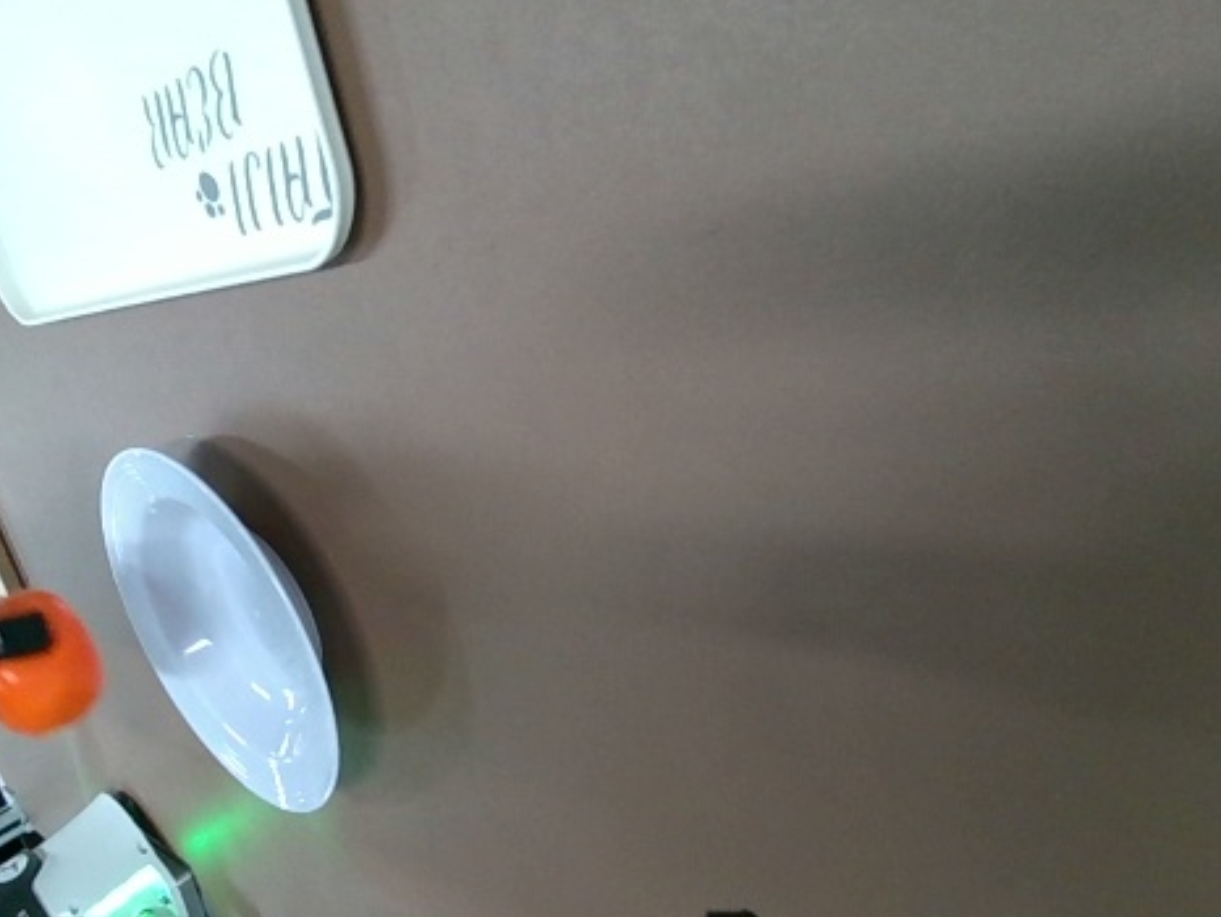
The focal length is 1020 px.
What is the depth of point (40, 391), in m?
0.692
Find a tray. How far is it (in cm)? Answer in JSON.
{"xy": [103, 113], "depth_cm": 46.8}
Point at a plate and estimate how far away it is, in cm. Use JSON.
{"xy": [221, 632], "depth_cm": 60.7}
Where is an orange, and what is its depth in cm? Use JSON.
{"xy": [37, 664], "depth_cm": 52.4}
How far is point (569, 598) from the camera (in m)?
0.373
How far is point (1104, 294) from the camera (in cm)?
20.7
